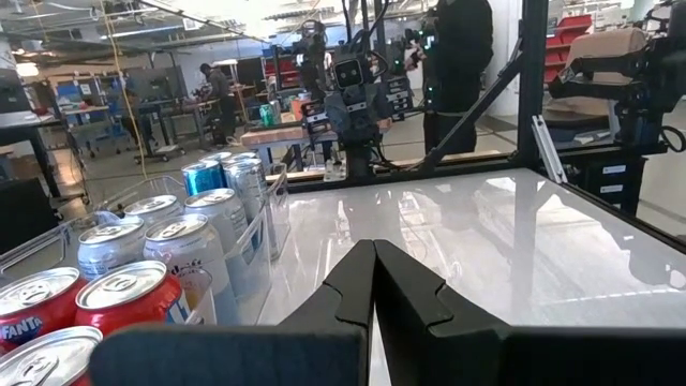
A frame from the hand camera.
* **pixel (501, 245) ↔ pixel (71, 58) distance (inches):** 197
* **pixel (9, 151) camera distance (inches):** 129
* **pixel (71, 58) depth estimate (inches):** 152
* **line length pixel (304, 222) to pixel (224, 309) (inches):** 11
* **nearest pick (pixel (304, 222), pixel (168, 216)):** pixel (168, 216)
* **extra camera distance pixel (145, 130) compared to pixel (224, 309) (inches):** 153
